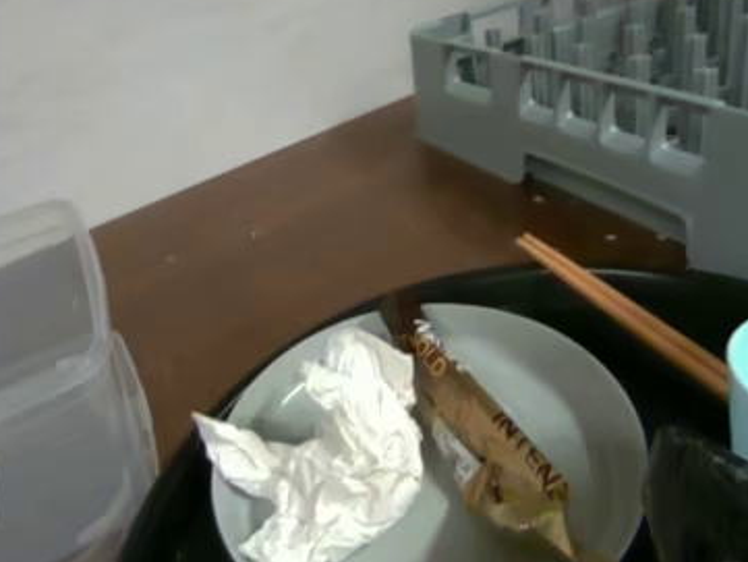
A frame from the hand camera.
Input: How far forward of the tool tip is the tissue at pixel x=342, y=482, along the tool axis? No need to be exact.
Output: 0.13m
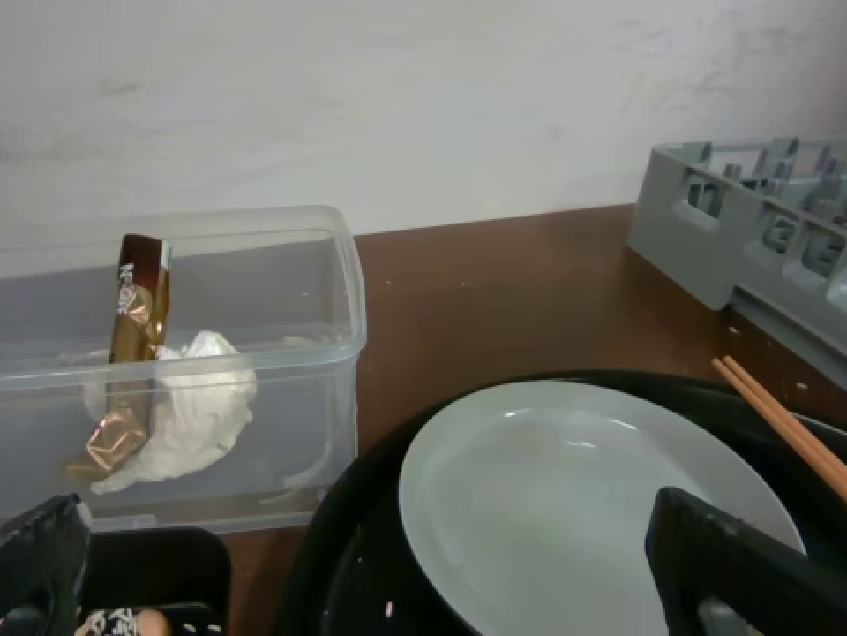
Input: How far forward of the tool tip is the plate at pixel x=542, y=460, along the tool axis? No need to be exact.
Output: 0.19m
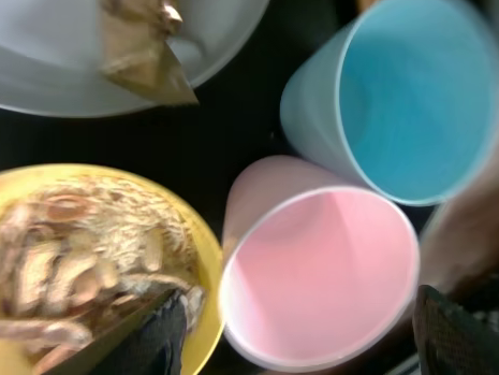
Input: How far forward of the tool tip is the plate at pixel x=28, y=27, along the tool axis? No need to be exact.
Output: 0.09m
